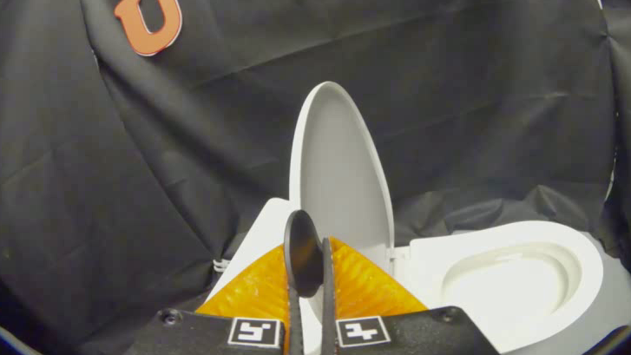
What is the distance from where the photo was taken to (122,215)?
43.53 inches

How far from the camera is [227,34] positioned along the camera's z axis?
0.772 m

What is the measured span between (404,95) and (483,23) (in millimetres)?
412

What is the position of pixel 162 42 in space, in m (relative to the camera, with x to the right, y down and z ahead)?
(-0.568, -0.537, 0.794)

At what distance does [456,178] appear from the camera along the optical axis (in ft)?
3.507

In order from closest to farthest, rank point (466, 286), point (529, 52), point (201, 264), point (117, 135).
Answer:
point (466, 286), point (529, 52), point (117, 135), point (201, 264)

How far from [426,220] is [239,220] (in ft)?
2.950

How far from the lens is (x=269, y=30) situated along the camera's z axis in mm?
755

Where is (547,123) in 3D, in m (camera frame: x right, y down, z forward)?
(0.898, -0.186, 0.781)

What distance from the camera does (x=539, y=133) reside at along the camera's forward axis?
819 mm

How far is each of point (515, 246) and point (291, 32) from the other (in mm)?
899

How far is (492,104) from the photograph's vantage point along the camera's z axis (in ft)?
2.767

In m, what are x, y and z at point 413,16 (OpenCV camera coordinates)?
(0.306, -0.547, 0.677)

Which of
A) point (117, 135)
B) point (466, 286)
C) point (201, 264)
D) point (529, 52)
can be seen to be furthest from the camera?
point (201, 264)

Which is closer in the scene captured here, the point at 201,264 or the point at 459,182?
the point at 459,182

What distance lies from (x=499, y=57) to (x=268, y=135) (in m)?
0.916

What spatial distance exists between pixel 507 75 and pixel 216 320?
3.564 ft

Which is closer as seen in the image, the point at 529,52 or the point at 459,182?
the point at 529,52

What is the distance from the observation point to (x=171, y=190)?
4.067ft

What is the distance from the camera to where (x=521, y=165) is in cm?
92.9

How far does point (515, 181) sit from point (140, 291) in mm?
1962

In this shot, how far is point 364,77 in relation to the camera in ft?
2.743
